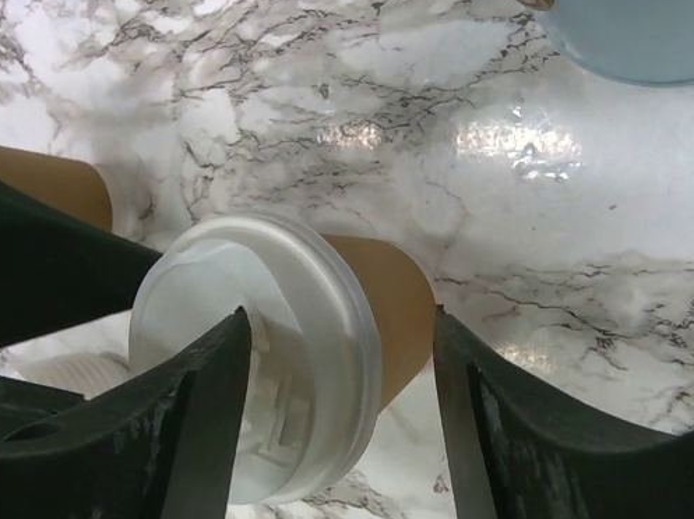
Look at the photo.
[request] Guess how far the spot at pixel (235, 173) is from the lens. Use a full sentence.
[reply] The camera depth at the spot at pixel (235, 173) is 28.4 centimeters.
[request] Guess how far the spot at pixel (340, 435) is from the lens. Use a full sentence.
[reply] The camera depth at the spot at pixel (340, 435) is 14.5 centimeters.
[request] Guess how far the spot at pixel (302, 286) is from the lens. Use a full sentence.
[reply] The camera depth at the spot at pixel (302, 286) is 14.5 centimeters.
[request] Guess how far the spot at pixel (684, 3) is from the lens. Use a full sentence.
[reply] The camera depth at the spot at pixel (684, 3) is 11.3 centimeters.
